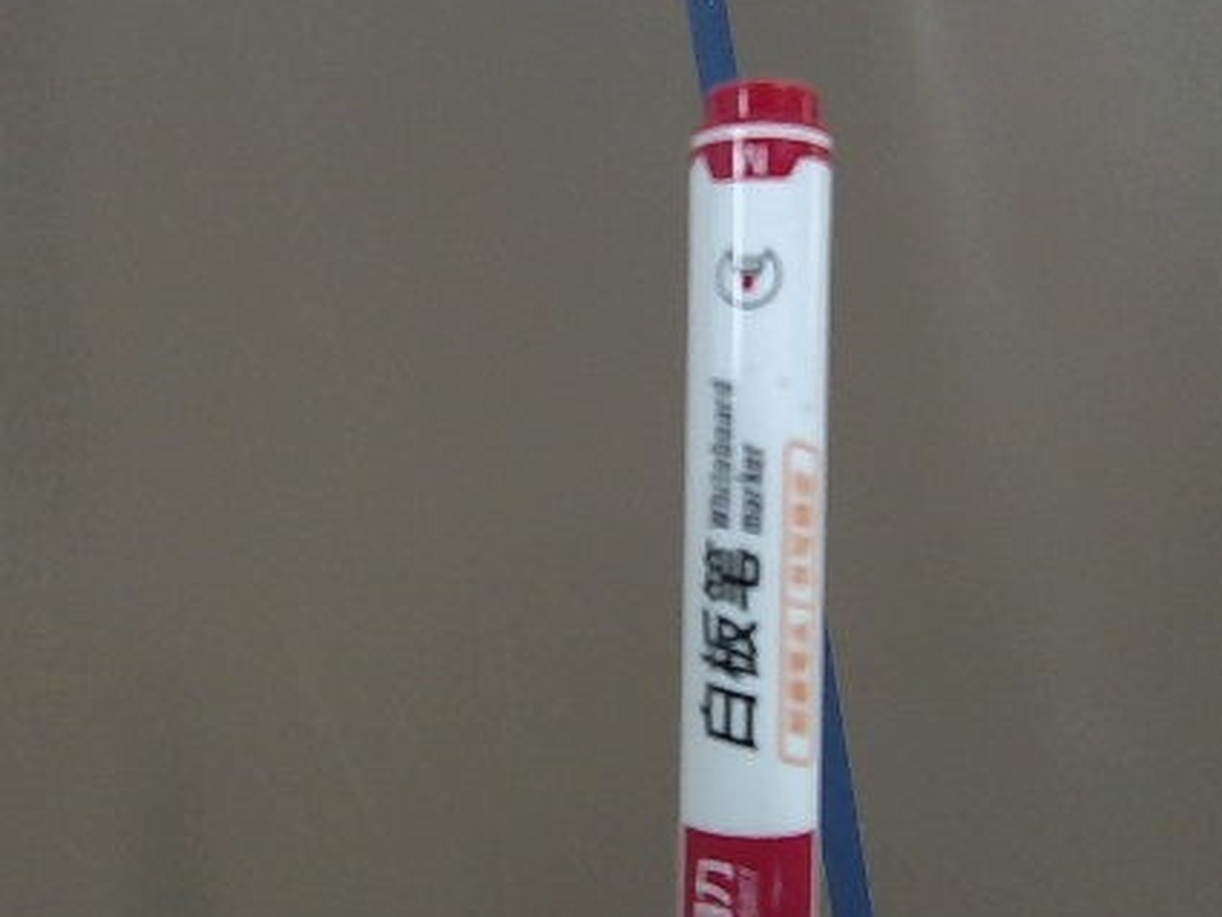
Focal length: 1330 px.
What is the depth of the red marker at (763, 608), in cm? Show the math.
Real size ≈ 1.2 cm
Edges: (686, 607), (821, 609)
Size in the image = √((821 - 686)² + (609 - 607)²) = 135 px
Distance from the camera = focal length · real size / size in the image = 1330 · 1.2 / 135 = 11.8 cm
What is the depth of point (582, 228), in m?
0.33
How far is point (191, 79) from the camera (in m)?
0.33
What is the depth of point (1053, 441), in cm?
32.5
